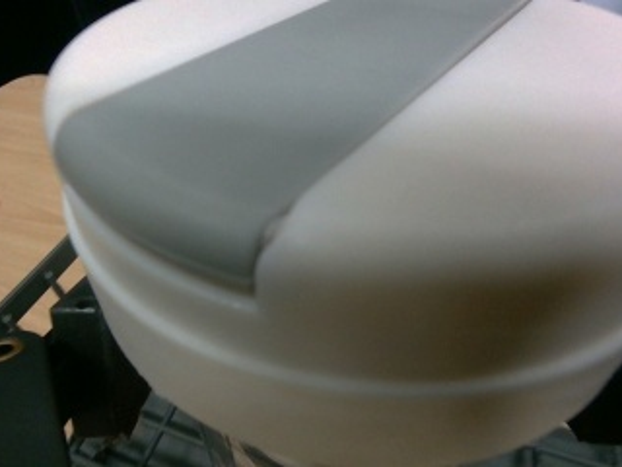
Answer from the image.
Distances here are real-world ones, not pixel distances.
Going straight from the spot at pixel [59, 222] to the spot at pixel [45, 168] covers 7.9 centimeters.
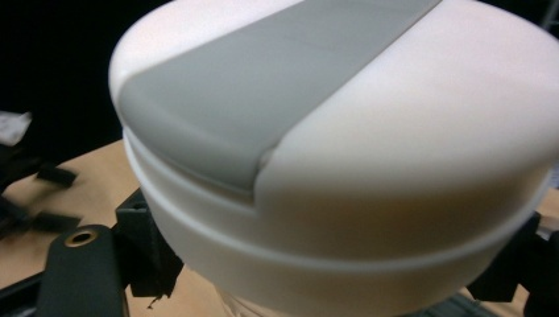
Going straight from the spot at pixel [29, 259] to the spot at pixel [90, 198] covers 9.5 centimeters.
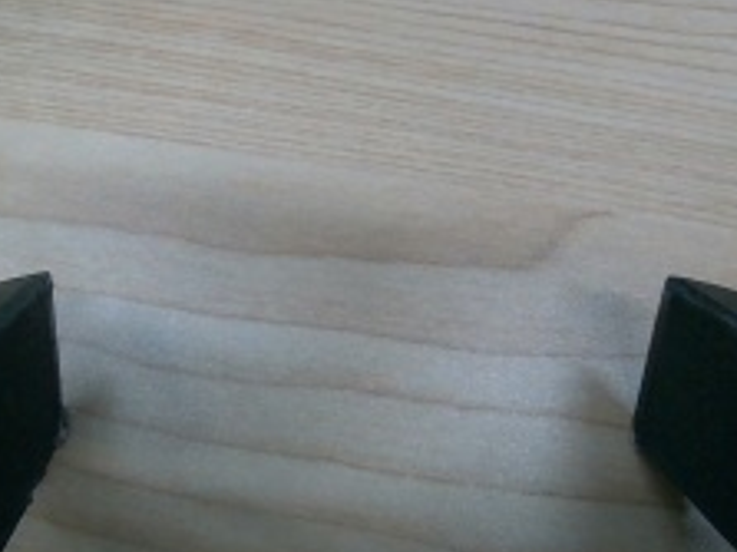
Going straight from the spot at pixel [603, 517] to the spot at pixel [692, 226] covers 5.1 centimeters.
